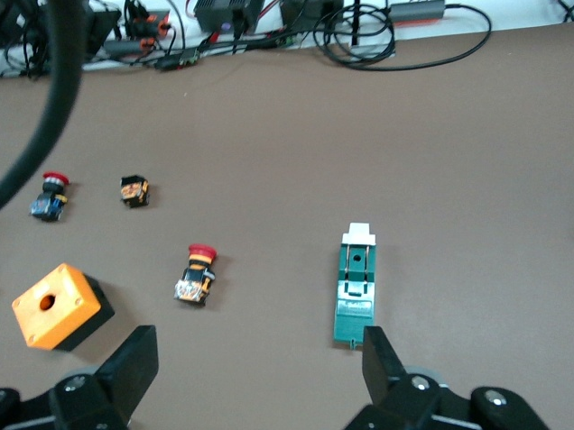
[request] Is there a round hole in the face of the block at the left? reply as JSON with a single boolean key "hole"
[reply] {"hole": true}
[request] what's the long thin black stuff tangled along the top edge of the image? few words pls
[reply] cables
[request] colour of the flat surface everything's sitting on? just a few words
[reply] greyish brown
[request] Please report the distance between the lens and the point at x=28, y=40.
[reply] approx. 82.2 cm
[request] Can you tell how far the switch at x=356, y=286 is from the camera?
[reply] approx. 40.0 cm
